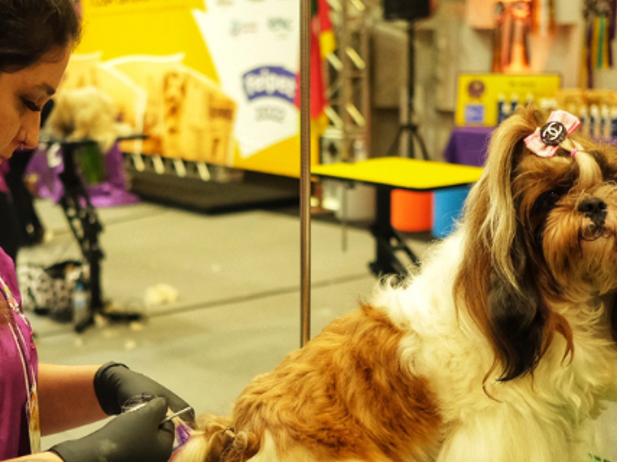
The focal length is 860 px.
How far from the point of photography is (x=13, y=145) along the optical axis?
125cm

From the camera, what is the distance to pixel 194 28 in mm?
9583

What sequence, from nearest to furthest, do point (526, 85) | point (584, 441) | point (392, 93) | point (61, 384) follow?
point (61, 384) → point (584, 441) → point (526, 85) → point (392, 93)

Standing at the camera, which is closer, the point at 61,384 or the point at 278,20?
the point at 61,384

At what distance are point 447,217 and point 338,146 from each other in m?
1.49

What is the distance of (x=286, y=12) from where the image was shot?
27.6 feet

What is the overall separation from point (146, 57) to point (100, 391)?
930 centimetres

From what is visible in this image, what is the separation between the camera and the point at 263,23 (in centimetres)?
866

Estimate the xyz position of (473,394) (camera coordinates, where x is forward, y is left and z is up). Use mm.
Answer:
(1738, -319, -320)

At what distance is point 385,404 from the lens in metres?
1.77

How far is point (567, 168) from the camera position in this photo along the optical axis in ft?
5.45

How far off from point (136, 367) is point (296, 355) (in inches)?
121

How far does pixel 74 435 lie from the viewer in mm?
3998

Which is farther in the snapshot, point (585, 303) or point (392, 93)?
point (392, 93)

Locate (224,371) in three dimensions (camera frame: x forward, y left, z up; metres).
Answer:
(4.81, 0.47, -0.79)

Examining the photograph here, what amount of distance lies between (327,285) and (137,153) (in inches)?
205

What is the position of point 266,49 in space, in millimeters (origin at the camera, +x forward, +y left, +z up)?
(8660, 424, 1825)

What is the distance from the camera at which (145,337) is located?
5.43m

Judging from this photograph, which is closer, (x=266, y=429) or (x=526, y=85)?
(x=266, y=429)

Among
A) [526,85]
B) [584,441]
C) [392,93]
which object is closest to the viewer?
[584,441]

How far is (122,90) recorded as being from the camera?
35.8ft

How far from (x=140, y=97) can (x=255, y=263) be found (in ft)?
13.6

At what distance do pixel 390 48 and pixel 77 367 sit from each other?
28.0 feet
